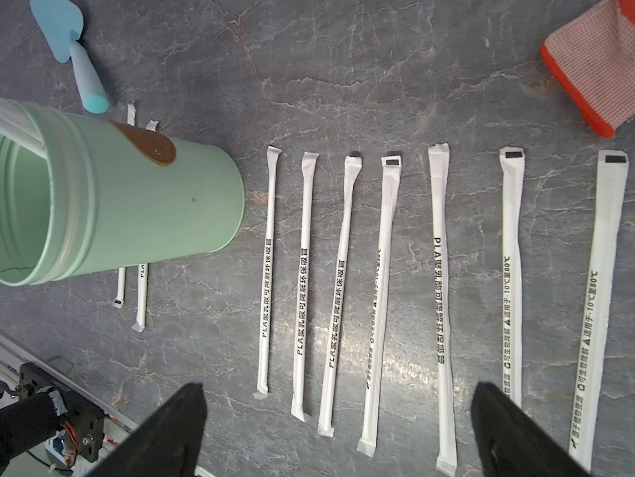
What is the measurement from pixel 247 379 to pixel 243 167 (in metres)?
0.200

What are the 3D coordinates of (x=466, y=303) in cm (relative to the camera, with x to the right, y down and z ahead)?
(11.1, 4.5, 22.8)

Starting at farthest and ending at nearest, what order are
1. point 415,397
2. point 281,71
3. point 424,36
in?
1. point 281,71
2. point 415,397
3. point 424,36

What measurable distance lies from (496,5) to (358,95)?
0.360 feet

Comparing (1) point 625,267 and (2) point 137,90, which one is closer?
(1) point 625,267

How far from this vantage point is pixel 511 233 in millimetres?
209

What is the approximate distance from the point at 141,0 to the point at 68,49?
0.435 feet

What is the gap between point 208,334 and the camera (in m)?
0.350

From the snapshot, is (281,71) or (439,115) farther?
(281,71)

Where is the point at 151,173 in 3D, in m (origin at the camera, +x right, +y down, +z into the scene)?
(-0.118, -0.044, 0.231)

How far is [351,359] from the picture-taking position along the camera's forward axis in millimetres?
274

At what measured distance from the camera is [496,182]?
0.212m

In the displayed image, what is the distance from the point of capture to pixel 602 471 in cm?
19.8

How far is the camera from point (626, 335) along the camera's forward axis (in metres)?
0.187

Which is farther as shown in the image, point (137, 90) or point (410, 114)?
point (137, 90)

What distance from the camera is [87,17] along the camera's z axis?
1.331 ft

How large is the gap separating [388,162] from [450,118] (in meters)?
0.053

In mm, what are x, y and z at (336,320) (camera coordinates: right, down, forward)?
(18, 66, 276)

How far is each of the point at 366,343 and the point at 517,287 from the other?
122 mm

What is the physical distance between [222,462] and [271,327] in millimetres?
164

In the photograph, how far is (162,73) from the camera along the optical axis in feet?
1.156

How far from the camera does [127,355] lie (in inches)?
16.38

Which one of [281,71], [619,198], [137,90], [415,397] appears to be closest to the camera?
[619,198]
